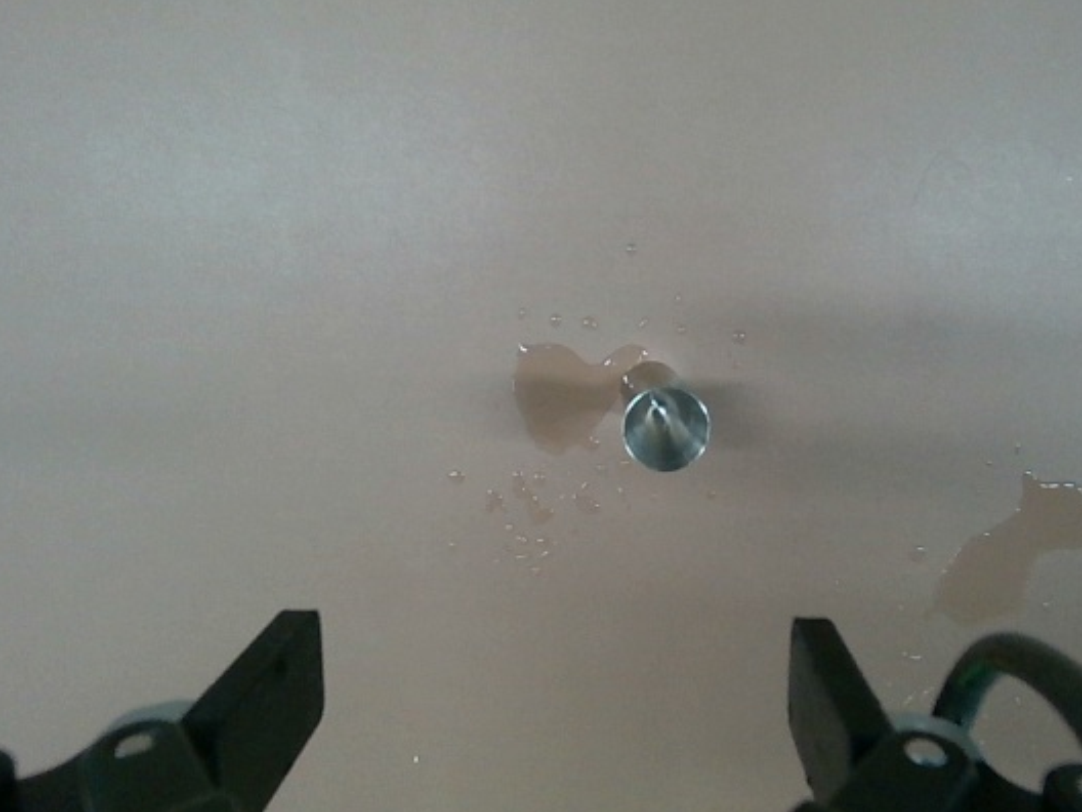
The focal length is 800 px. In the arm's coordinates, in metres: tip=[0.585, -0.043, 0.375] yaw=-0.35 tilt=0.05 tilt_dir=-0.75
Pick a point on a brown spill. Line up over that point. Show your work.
Brown spill: pixel (566, 394)
Going straight down, the gripper lands at: (566, 388)
Gap right in the picture ~ 0.000 m
Gap up in the picture ~ -0.003 m
Picture right, in the arm's axes = (cos(yaw), sin(yaw)) = (cos(-0.35), sin(-0.35)) = (0.939, -0.343)
Picture up, in the arm's axes = (-sin(yaw), cos(yaw)) = (0.343, 0.939)
Move = gap right * picture right + gap up * picture up = 0.000 * (0.939, -0.343) + (-0.003) * (0.343, 0.939) = (-0.001, -0.003) m
Target = tip + move = (0.585, -0.043) + (-0.001, -0.003) = (0.584, -0.046) m
Distance to move = sqrt((-0.001)**2 + (-0.003)**2) = 0.003 m
Lined up to begin with (within 0.02 m)? 0.003 < 0.02, so yes
